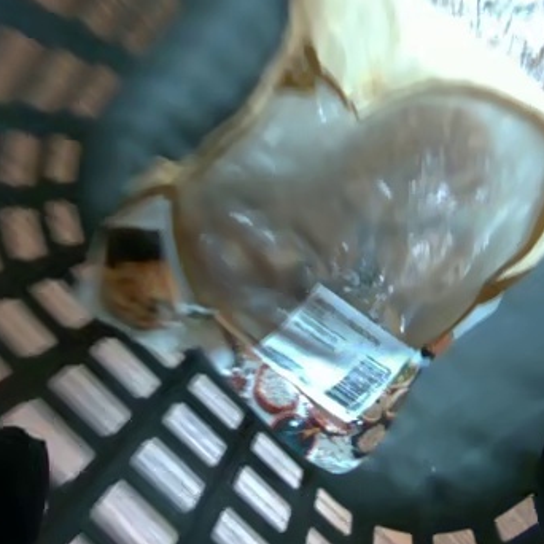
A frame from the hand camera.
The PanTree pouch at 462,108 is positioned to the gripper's right.
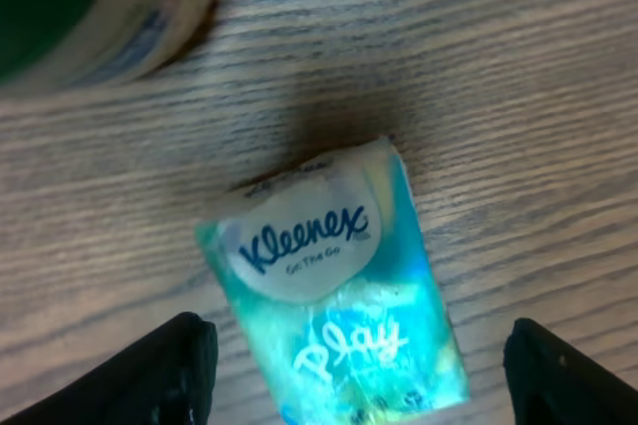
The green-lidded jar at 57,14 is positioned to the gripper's left.
